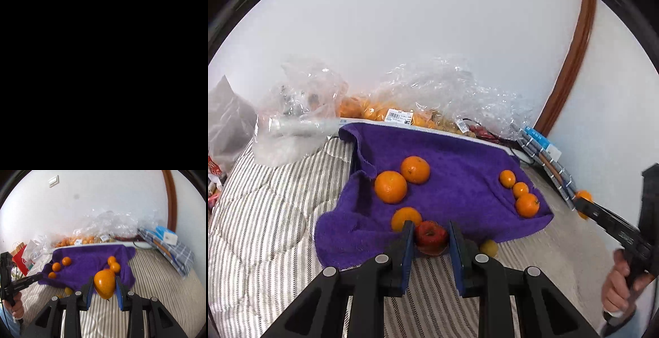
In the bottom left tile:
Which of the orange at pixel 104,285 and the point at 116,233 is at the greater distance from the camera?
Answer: point at 116,233
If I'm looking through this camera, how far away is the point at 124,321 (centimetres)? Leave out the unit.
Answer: 13.5
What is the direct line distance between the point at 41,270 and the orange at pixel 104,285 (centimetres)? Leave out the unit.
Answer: 40.6
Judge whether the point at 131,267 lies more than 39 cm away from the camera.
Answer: no
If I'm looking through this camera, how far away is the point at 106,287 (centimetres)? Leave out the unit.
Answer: 10.0
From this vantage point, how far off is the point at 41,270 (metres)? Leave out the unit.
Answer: 0.323
